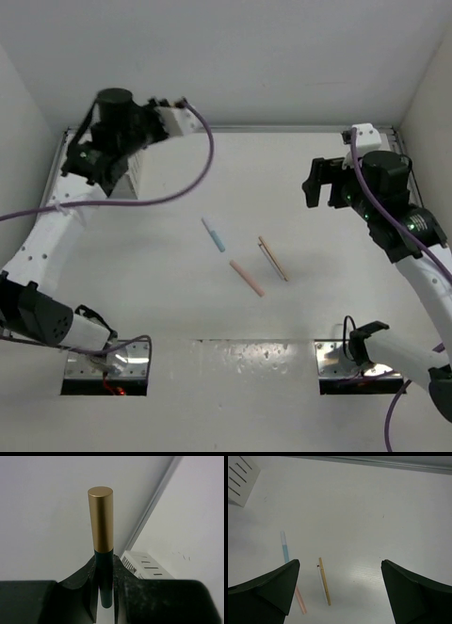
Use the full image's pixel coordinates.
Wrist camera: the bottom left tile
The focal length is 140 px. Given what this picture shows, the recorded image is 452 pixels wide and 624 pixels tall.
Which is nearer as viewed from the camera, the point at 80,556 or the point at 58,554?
the point at 58,554

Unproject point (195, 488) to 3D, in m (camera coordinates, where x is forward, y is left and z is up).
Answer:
(0.443, -0.268, 0.170)

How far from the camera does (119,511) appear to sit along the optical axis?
0.59 meters

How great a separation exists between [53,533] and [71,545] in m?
0.09

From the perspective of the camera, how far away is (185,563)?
1.455 feet

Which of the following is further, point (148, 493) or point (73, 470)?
point (148, 493)

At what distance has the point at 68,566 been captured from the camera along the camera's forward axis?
62.8 cm

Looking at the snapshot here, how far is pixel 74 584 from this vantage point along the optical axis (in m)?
0.07

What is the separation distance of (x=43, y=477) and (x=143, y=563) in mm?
410

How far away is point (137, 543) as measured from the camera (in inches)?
24.43

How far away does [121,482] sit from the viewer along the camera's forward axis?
0.52m

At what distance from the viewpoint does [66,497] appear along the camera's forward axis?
1.522ft

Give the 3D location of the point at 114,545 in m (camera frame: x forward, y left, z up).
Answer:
(0.685, -0.007, -0.028)

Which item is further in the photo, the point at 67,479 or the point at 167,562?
the point at 167,562

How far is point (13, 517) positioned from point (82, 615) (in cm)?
47.3

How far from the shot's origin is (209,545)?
396mm

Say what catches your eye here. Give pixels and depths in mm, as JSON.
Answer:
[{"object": "white slatted box", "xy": [147, 566], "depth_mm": 449}, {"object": "gold cap", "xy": [100, 519], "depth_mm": 81}]

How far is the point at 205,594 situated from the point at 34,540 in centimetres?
55.4
